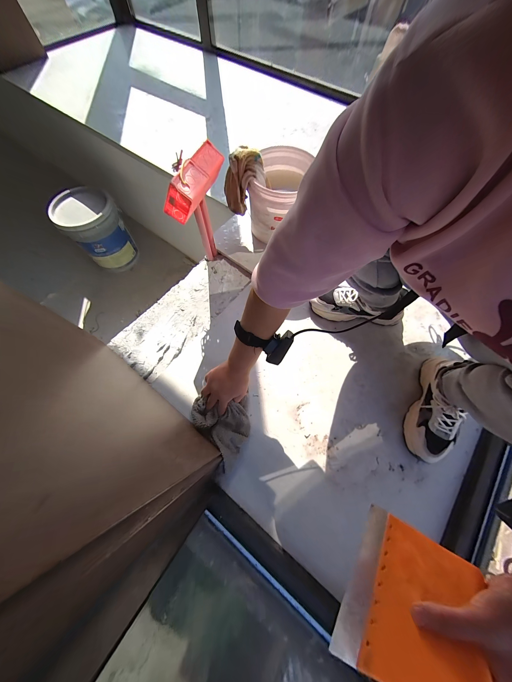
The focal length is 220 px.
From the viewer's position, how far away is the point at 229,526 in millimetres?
442

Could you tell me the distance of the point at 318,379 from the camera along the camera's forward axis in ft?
1.90

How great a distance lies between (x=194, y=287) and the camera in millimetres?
703

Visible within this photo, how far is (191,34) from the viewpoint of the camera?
1.52 m

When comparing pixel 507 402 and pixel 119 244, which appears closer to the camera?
pixel 507 402

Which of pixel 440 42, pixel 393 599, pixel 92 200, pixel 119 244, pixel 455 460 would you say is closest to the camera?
pixel 440 42

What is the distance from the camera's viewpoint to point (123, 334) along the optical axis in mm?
641

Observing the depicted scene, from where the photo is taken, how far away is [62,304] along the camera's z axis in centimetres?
136.9

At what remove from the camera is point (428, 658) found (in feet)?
0.68

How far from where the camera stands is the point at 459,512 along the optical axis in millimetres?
462

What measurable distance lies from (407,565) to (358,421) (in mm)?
291

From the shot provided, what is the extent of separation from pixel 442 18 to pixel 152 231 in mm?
1736

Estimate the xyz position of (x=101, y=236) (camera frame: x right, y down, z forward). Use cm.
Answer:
(-84.3, -57.2, 120.0)

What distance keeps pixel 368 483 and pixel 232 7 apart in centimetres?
280.5

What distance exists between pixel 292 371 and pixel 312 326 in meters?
0.15

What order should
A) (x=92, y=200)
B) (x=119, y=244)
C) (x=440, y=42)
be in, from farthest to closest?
(x=119, y=244), (x=92, y=200), (x=440, y=42)

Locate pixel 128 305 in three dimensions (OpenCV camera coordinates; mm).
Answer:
(-793, -223, 1375)

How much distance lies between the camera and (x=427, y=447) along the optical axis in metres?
0.48

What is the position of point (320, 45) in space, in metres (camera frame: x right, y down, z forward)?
(0.445, -2.038, 1.517)

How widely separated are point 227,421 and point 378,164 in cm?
48.9

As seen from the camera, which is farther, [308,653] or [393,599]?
[308,653]

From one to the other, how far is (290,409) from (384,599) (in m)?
0.33

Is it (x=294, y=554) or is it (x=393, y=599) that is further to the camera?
(x=294, y=554)
